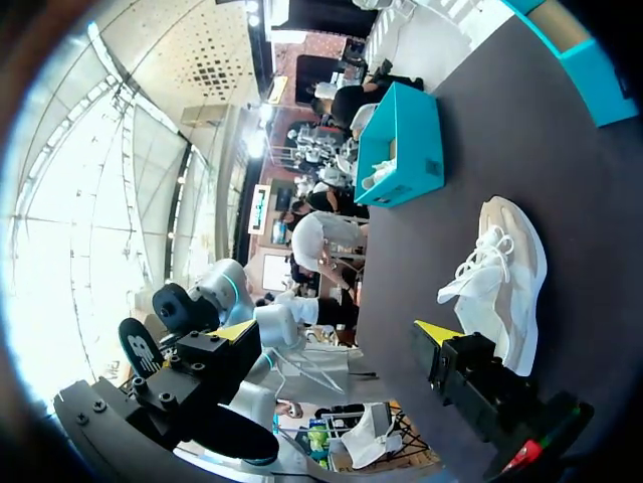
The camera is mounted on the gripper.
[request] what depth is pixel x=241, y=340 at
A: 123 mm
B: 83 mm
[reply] B
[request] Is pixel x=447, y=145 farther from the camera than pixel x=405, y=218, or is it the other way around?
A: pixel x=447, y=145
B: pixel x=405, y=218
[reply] B
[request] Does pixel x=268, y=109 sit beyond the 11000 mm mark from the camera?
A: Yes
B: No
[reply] B
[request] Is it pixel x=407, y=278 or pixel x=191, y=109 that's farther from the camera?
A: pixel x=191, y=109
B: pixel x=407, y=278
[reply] A
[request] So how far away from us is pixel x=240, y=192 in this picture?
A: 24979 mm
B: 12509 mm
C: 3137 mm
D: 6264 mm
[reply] D
